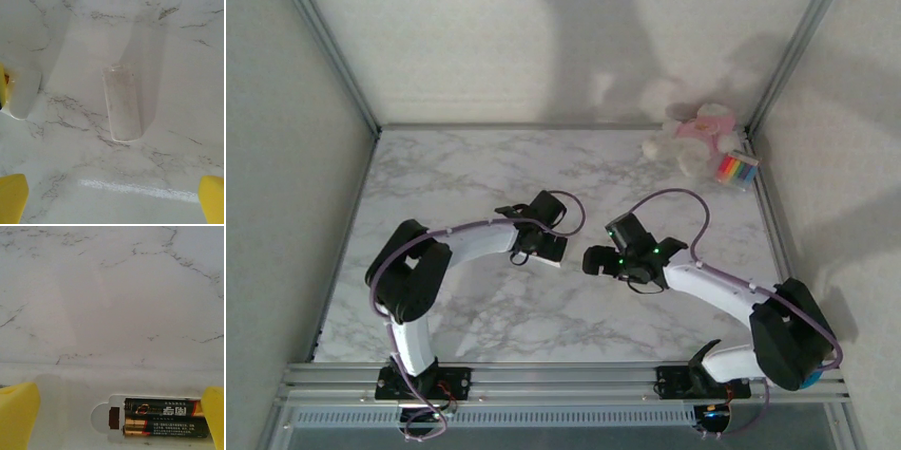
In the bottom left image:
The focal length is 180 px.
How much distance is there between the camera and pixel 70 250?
0.108m

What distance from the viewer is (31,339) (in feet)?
0.380

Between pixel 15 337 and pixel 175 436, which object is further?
pixel 15 337

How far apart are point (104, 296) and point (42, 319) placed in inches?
1.60

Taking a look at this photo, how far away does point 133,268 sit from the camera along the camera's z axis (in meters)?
0.106

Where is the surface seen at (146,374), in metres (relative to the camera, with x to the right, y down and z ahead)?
(0.021, 0.021, 0.107)

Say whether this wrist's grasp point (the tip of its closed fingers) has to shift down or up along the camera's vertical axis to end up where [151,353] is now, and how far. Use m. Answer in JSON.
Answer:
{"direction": "up", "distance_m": 0.020}

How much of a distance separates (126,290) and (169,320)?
31 mm

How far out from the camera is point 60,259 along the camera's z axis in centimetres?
10.9

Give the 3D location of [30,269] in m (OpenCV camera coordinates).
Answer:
(-0.049, -0.041, 0.111)

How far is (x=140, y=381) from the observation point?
10.1 centimetres

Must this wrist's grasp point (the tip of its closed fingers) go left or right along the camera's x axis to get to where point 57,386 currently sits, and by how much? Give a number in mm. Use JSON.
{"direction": "left", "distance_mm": 35}

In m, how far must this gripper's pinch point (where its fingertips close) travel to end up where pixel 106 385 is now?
0.009

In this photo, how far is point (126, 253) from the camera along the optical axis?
4.13 inches

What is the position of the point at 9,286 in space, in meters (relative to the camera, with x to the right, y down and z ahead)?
(-0.063, -0.031, 0.114)

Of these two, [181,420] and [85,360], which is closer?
[181,420]

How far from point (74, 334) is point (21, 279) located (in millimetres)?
46

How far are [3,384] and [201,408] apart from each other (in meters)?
0.114

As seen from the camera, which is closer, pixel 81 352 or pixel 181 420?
pixel 181 420

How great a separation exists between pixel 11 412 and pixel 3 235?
101mm

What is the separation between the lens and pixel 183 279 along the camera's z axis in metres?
0.103

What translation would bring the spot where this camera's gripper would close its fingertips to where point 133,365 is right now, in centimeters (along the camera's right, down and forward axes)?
(0.8, -1.3, 1.7)

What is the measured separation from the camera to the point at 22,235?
109 mm

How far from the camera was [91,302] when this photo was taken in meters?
0.110

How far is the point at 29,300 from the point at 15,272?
0.061ft
